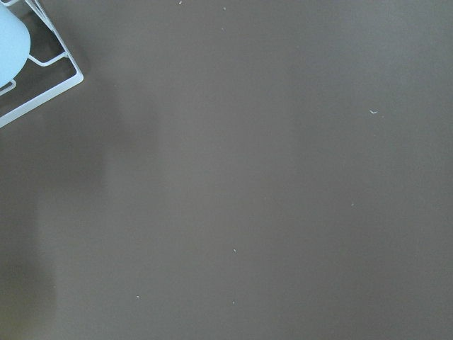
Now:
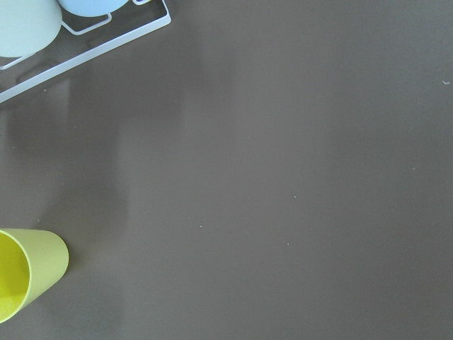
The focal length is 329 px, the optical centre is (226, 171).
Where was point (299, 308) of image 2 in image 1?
out of view
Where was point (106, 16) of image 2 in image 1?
[10, 83]
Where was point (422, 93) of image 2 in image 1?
[351, 126]
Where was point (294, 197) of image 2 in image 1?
[234, 250]
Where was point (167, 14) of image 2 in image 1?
[78, 73]
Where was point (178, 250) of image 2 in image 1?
[114, 327]
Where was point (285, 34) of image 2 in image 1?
[206, 80]
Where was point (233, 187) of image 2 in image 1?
[168, 248]
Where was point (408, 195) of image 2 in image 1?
[351, 232]
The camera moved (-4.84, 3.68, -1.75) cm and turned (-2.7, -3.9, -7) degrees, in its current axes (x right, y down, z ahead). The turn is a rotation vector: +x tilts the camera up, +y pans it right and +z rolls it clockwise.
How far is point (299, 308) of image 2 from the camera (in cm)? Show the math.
In image 1: out of view, so can't triangulate
Estimated depth ≈ 32.8 cm
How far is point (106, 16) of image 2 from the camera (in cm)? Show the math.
In image 1: (10, 83)
Lens distortion: small
Without the rotation = (10, 83) rotated by (2.7, 3.9, 7) degrees = (50, 46)
Disparity in x = 50 − 106 = -56 px
Pixels from centre = 50 − 226 = -176 px
Depth = (focal length × move right − pixels from centre × move ahead) ÷ disparity = (329 × (-4.84) − (-176) × (-1.75)) ÷ (-56) = (-1592.36 − 308) ÷ (-56) = -1900.36 ÷ (-56) = 33.9 cm
